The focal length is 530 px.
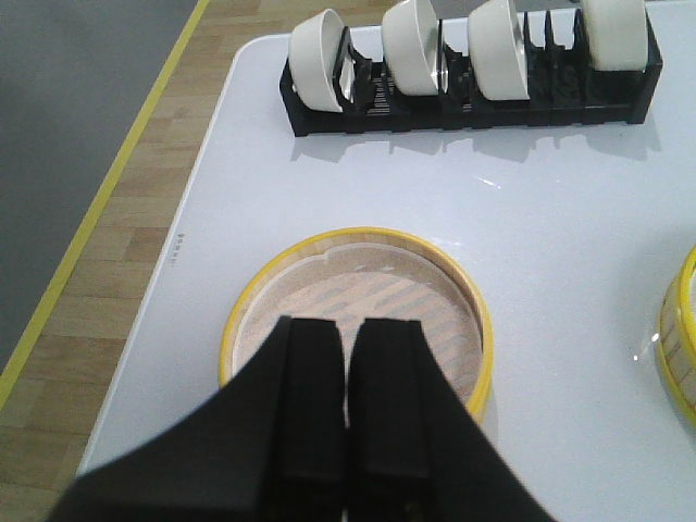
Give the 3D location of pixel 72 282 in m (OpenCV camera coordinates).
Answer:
(-0.860, 0.140, 1.671)

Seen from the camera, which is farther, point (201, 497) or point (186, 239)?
point (186, 239)

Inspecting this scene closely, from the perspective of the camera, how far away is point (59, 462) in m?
1.341

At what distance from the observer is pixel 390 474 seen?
0.071 metres

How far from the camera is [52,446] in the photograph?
1369 mm

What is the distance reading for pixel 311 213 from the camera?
59.5 cm

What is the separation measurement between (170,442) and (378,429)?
0.096 feet

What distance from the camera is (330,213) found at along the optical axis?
590 millimetres

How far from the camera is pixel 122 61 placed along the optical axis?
6.532ft

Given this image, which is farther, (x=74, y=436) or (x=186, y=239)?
(x=74, y=436)

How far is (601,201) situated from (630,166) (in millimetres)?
56

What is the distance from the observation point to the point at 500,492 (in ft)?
0.226

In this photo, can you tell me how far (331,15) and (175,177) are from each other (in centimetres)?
136.6

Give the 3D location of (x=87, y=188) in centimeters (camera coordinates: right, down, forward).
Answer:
(-87.8, -16.2, 180.4)

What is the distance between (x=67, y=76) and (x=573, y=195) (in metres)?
1.718

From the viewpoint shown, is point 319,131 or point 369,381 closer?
point 369,381

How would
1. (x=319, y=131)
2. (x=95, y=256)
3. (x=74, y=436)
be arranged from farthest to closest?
1. (x=95, y=256)
2. (x=74, y=436)
3. (x=319, y=131)

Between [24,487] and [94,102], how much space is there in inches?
47.45

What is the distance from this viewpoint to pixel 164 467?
0.067m

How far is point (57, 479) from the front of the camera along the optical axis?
1318 mm

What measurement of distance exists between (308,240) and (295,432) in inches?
16.52

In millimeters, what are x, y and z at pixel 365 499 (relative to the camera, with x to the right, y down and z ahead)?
(2, 36, 73)

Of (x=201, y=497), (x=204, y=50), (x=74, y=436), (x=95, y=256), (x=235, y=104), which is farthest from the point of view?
(x=204, y=50)
